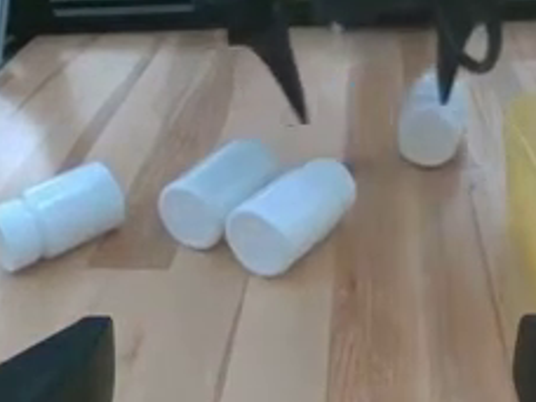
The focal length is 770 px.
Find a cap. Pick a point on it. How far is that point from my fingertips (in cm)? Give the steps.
Where the fingertips would meet: pixel (319, 343), depth ≈ 10.9 cm
Cap: pixel (15, 236), depth ≈ 39.5 cm
Forward = object depth - fingertip depth = 39.5 - 10.9 = 28.6 cm
Right of the fingertips ≈ -13.0 cm
Down from the fingertips ≈ -0.6 cm
Distance = √(forward² + right² + down²) = √(28.6² + (-13.0)² + (-0.6)²) = 31.4 cm
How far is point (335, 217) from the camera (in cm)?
40.1
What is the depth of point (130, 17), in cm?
76.2
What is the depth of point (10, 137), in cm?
56.3
